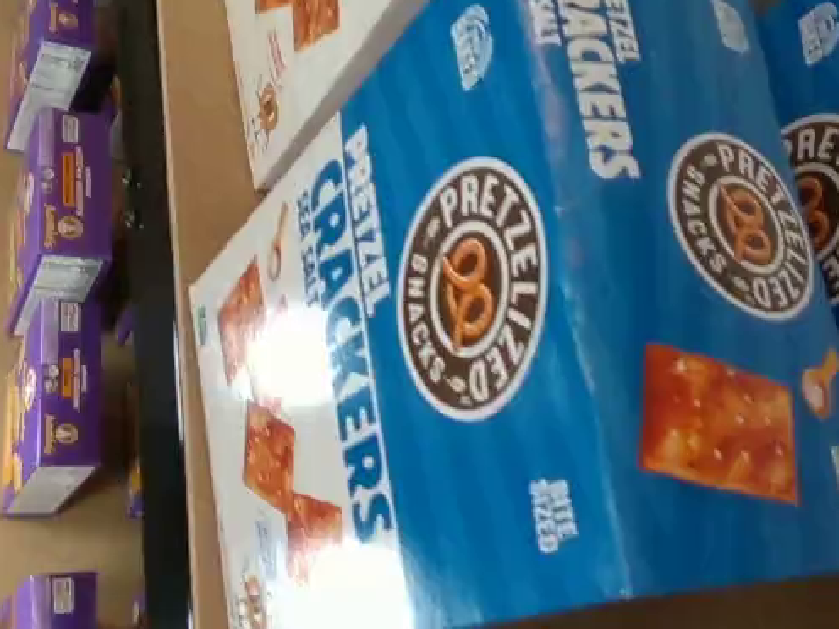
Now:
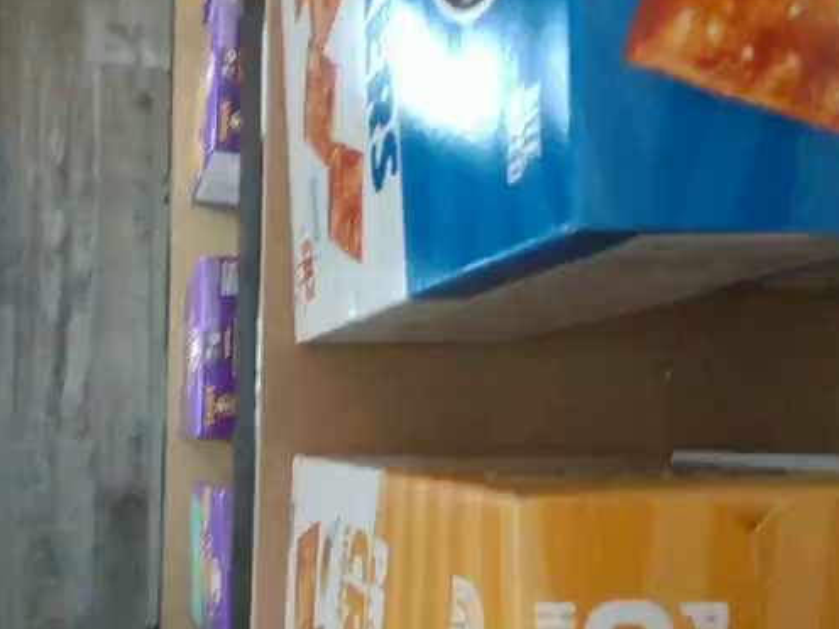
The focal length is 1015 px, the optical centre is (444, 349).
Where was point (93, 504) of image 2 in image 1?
out of view
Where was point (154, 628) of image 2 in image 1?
out of view
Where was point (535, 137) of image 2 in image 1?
[568, 521]
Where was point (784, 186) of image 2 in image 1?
[759, 546]
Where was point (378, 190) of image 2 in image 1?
[365, 542]
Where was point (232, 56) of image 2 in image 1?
[54, 371]
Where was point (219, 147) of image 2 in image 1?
[43, 463]
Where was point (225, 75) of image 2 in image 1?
[49, 390]
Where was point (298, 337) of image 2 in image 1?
out of view
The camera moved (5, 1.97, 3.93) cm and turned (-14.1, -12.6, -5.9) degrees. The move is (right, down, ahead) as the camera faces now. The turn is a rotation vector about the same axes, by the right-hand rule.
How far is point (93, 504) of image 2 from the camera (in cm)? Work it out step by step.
Same point in image 1: out of view, so can't triangulate
Estimated depth ≈ 100.2 cm
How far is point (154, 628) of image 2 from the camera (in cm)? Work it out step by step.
Same point in image 1: out of view, so can't triangulate
Estimated depth ≈ 100.3 cm
